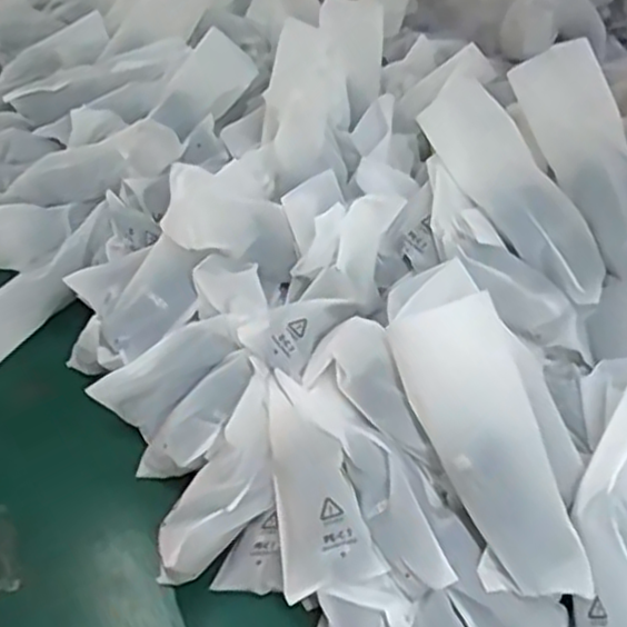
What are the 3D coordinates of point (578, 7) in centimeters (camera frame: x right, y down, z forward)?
(24.1, -27.8, 70.3)

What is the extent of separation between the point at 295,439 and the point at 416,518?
0.261ft

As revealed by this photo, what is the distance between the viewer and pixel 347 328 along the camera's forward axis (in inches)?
17.70

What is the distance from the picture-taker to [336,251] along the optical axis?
484 mm

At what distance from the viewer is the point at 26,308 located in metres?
0.531

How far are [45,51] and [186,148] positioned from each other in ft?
0.682

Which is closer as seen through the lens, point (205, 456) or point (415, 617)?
point (415, 617)

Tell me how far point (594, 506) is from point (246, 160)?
0.319m

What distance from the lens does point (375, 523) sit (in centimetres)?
40.8

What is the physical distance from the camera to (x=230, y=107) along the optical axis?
0.596 m

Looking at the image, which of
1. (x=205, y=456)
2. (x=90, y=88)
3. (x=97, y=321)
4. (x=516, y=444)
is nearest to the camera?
(x=516, y=444)

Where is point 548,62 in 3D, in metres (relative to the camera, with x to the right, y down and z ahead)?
(0.143, -0.153, 0.472)

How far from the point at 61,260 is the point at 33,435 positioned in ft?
0.406

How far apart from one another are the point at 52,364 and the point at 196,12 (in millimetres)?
317

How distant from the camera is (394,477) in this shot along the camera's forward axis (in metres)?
0.408

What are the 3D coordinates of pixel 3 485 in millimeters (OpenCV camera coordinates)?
(-203, 112, 508)

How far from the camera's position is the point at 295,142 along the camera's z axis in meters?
0.515

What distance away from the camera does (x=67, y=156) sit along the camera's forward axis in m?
0.574

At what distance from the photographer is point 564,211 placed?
458mm

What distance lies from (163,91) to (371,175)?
0.663 feet

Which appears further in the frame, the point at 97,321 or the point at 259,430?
the point at 97,321

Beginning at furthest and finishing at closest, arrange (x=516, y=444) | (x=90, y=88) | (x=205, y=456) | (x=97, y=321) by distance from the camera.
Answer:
(x=90, y=88)
(x=97, y=321)
(x=205, y=456)
(x=516, y=444)

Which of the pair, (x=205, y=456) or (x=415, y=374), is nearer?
(x=415, y=374)
